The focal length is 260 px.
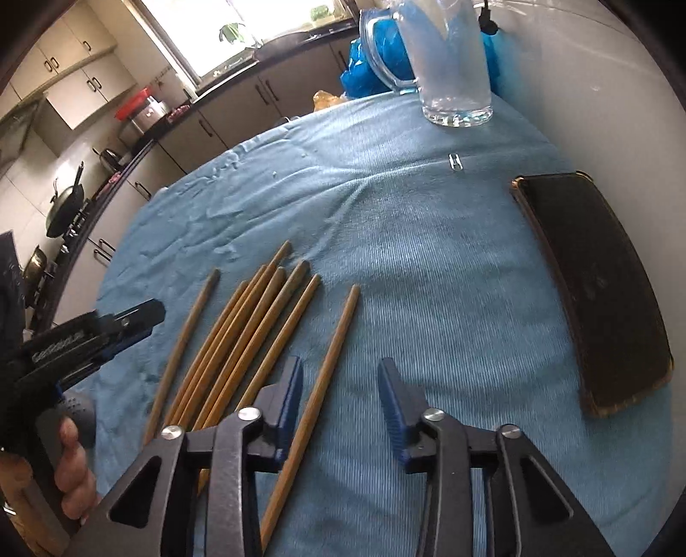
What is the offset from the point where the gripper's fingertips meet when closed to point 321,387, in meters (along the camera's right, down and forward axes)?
(-0.010, 0.011, 0.002)

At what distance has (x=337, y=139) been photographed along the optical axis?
252 millimetres

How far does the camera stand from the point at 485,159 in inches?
6.65

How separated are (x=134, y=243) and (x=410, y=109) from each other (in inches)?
18.55

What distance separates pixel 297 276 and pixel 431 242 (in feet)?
0.289

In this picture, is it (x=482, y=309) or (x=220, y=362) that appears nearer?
(x=482, y=309)

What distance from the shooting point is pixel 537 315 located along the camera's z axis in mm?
109

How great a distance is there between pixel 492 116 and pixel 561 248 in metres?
0.184

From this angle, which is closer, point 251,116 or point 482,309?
point 482,309

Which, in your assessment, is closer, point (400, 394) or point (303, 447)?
point (400, 394)

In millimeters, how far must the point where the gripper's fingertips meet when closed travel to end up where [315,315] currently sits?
40

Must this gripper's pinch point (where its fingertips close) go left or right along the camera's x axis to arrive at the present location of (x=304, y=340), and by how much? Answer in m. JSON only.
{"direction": "left", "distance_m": 0.021}

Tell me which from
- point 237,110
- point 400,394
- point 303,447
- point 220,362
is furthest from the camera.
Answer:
point 237,110

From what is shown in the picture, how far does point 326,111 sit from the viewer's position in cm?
30.5

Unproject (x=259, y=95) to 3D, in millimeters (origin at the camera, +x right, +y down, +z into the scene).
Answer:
(-381, -969, 955)

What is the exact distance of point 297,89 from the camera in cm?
94.9

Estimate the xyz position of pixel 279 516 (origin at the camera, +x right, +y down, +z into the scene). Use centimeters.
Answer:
(-3.2, 12.1, 10.5)

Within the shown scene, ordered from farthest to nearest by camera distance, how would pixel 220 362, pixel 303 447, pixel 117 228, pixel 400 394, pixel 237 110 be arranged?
pixel 237 110
pixel 117 228
pixel 220 362
pixel 303 447
pixel 400 394

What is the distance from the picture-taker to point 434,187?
0.173m

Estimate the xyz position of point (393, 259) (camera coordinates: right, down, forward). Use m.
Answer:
(0.033, -0.022, 0.154)

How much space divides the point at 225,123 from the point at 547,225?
4.824 ft

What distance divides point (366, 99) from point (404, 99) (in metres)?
0.059

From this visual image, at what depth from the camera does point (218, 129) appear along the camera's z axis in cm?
109.2

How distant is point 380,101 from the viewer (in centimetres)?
27.4

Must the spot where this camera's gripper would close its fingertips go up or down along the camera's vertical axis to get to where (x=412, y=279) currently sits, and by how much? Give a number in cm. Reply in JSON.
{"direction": "up", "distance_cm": 4.6}

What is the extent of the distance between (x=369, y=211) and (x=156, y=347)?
223 millimetres

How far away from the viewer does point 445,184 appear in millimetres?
171
